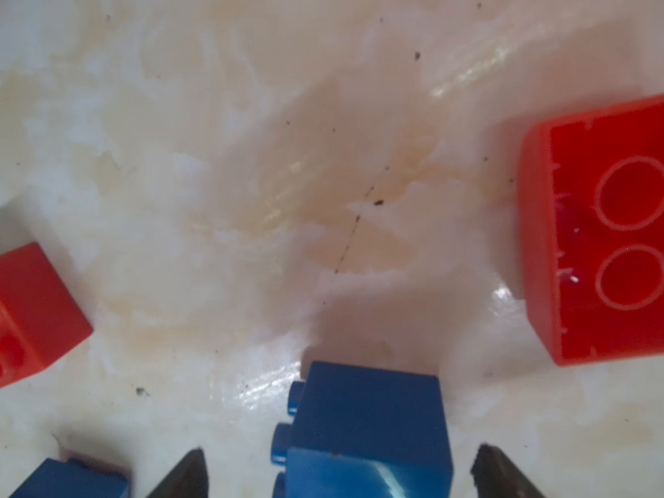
Prompt: If the picture were mirrored top-to-bottom, would the red lego near x=629, y=174 then sit nearer the bottom edge than the blue brick near x=360, y=493?
Response: yes

Prompt: The red lego near x=629, y=174 would end up on which side, right or left, if the picture were turned through 180°?
Response: left

Prompt: To help a person at the camera spot the red lego near x=629, y=174, should I tell them it's right or left of the blue brick near x=360, y=493?
Response: right

